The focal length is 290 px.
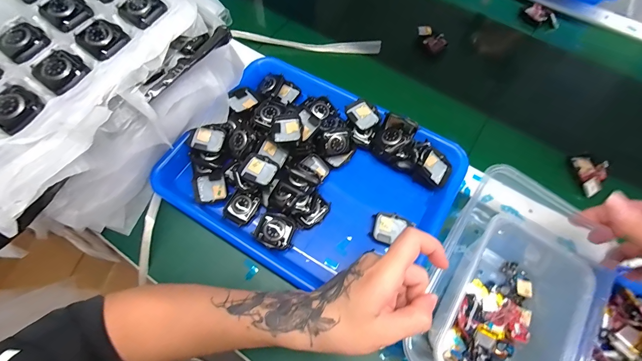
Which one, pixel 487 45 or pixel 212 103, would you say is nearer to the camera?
pixel 212 103

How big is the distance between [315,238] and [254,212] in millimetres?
82

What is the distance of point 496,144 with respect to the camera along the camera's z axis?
0.510 metres

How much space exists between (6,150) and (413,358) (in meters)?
0.383

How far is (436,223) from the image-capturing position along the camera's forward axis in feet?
1.110

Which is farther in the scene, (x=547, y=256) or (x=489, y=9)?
(x=489, y=9)

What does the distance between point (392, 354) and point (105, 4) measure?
0.468 m

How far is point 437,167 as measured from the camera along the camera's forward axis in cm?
36.9

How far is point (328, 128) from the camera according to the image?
0.371 m

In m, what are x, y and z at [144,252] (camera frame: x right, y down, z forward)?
(-0.205, 0.083, 0.338)

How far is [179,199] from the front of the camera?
0.363m

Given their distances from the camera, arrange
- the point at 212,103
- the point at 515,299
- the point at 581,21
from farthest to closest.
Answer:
1. the point at 581,21
2. the point at 212,103
3. the point at 515,299

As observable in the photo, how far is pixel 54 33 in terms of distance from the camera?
285mm

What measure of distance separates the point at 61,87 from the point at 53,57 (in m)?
0.035

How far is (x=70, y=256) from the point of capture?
1063 mm

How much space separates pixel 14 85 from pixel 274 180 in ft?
0.836

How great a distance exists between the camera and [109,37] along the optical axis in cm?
28.1

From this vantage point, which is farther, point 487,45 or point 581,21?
point 487,45

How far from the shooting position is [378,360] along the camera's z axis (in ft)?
1.000

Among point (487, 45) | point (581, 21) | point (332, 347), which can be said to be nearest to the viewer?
point (332, 347)

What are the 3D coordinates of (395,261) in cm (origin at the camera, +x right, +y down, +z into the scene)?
(5.8, 6.3, 22.7)

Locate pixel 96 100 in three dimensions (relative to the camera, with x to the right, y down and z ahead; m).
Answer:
(-0.204, -0.073, 0.265)

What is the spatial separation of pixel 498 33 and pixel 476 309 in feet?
3.195
